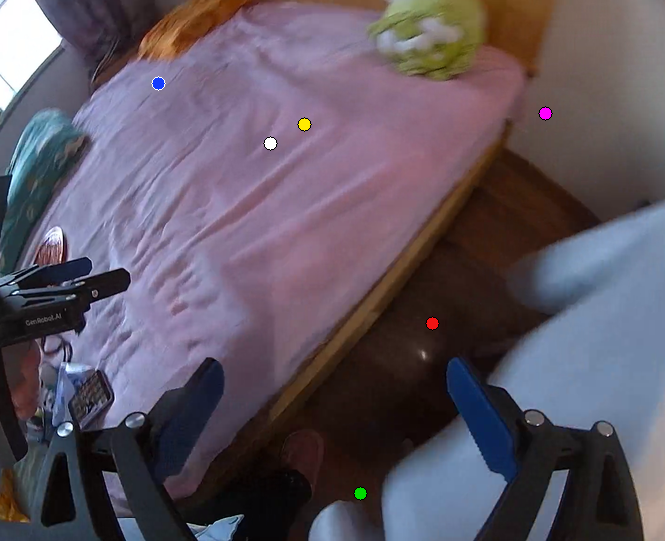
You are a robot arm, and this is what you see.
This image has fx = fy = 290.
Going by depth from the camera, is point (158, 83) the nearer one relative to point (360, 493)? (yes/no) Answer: yes
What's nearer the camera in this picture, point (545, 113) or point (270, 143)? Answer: Out of point (545, 113) and point (270, 143), closest to the camera is point (270, 143).
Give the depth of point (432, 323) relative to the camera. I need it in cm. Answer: Relative to the camera, point (432, 323) sits at a depth of 79.9cm.
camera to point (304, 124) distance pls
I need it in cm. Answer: In this image, the depth of point (304, 124) is roughly 35.5cm.
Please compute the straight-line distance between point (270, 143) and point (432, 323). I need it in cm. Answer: Between point (270, 143) and point (432, 323), the distance is 67.3cm.
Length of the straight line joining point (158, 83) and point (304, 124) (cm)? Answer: A string stretched from point (158, 83) to point (304, 124) would measure 39.4cm.
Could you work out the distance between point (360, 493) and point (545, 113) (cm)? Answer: Point (545, 113) lies at a distance from point (360, 493) of about 133.6cm.
